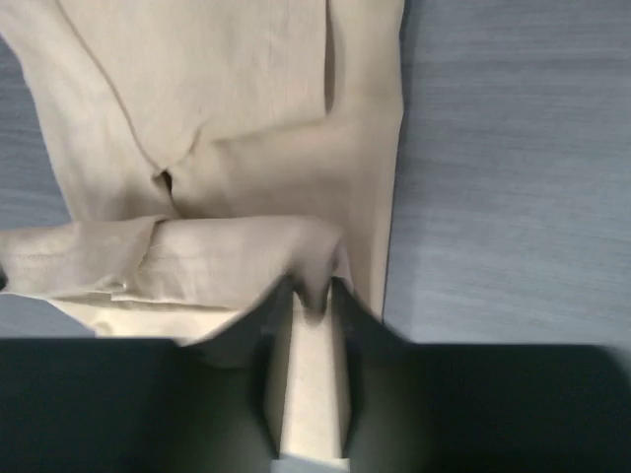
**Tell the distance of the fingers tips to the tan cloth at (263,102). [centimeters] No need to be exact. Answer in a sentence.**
Right now, the tan cloth is 8 centimetres from the gripper tips.

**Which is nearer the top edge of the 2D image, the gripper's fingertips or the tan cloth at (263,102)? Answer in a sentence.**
The tan cloth at (263,102) is nearer the top of the 2D image than the gripper's fingertips.

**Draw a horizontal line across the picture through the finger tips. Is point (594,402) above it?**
No.

